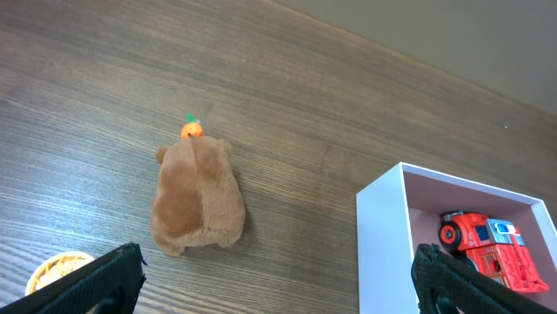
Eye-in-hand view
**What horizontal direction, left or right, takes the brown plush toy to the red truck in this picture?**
Right.

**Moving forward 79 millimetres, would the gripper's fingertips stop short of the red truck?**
Yep.

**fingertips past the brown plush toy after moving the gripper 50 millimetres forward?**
Nope.

